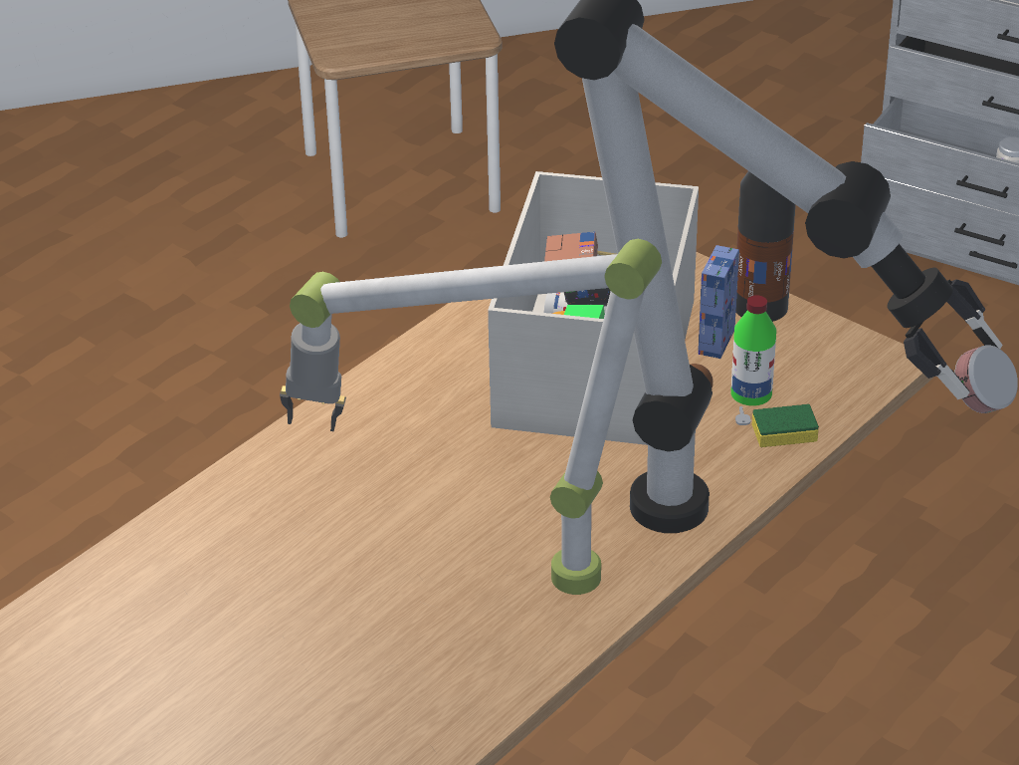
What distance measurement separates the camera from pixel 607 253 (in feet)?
11.774

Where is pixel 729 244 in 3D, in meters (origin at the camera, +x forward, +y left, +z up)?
(5.439, -0.523, 0.327)

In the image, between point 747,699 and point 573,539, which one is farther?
point 747,699

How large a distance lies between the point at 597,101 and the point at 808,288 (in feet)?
8.042

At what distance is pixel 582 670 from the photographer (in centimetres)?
306.7

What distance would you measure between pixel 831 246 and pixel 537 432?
2.341 feet

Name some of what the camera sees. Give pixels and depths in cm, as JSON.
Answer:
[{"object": "sponge", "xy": [785, 425], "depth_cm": 342.4}, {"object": "bottle", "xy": [764, 246], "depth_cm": 359.0}]

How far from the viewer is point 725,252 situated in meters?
3.562

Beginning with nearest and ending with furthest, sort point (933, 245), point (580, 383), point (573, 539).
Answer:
point (573, 539) → point (580, 383) → point (933, 245)

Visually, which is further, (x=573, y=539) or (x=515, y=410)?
(x=515, y=410)

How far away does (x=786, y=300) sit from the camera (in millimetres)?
3679

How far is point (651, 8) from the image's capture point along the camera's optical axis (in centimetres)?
631.5

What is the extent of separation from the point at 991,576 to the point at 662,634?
0.674m

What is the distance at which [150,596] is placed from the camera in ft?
10.482

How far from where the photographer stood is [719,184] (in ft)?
18.520

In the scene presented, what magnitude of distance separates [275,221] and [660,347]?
2.574 meters

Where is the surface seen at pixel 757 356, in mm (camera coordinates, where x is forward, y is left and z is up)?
(3452, -374, 40)

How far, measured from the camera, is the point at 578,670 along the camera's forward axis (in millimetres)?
3066
